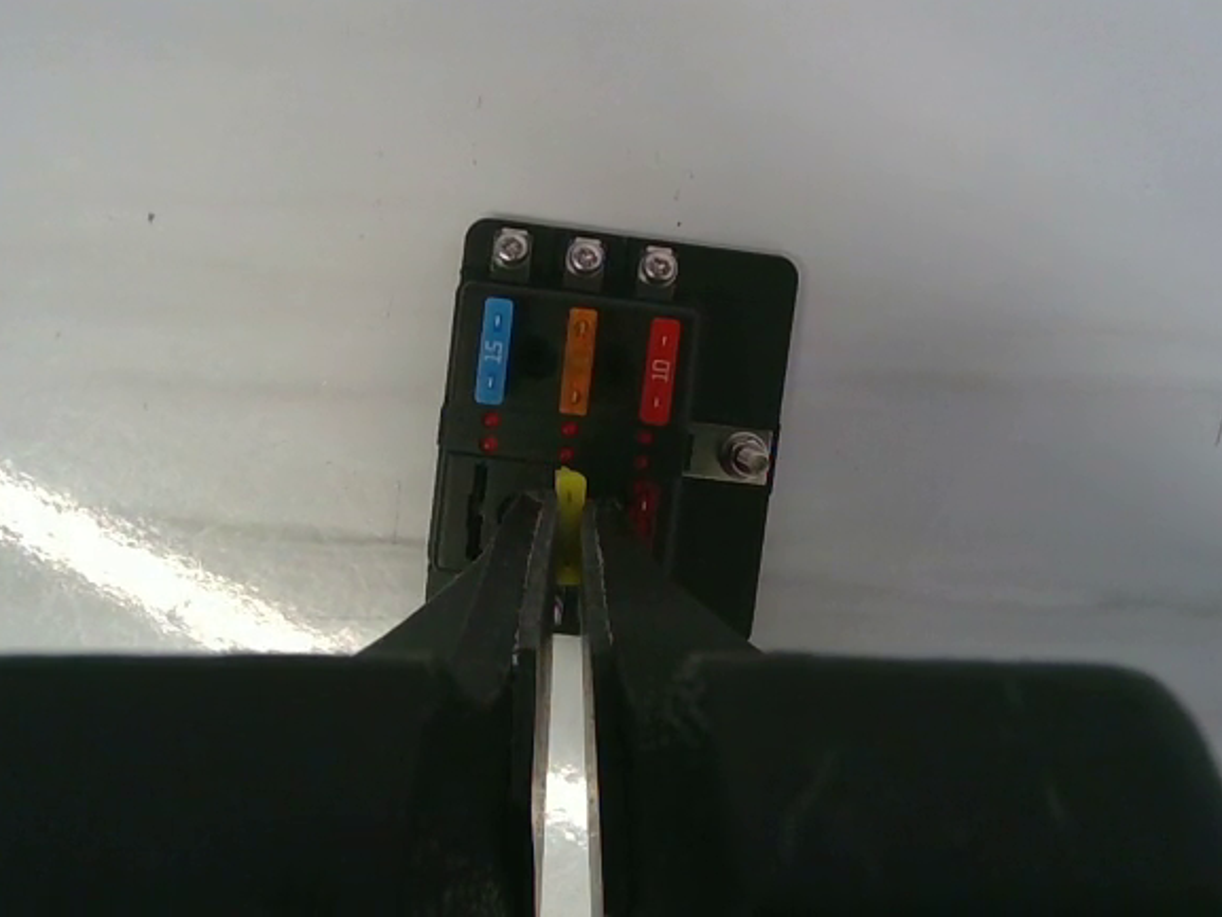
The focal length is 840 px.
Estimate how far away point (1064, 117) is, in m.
0.181
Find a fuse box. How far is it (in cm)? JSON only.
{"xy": [613, 428], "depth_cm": 15.7}
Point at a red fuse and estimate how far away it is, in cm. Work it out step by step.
Position in the image: (659, 371)
Opposite edges: (654, 425), (667, 317)
Size in pixels = √((667 - 654)² + (425 - 317)²) = 109 px
Actual size ≈ 2.0 cm
Distance = focal length × actual size / size in pixels = 840 × 2.0 / 109 = 15.4 cm
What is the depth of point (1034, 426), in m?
0.185
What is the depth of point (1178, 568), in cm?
19.0
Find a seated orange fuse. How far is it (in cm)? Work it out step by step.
Position in the image: (581, 354)
Opposite edges: (573, 413), (583, 308)
Size in pixels = √((583 - 573)² + (413 - 308)²) = 105 px
Actual size ≈ 2.0 cm
Distance = focal length × actual size / size in pixels = 840 × 2.0 / 105 = 16.0 cm
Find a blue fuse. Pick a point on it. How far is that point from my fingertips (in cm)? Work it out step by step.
Where the fingertips would meet: pixel (552, 515), depth ≈ 14.9 cm
Blue fuse: pixel (496, 352), depth ≈ 15.3 cm
Ahead = object depth - fingertip depth = 15.3 - 14.9 = 0.4 cm
Right of the fingertips ≈ -1.0 cm
Down from the fingertips ≈ -2.9 cm
Distance = √(ahead² + right² + down²) = √(0.4² + (-1.0)² + (-2.9)²) = 3.1 cm
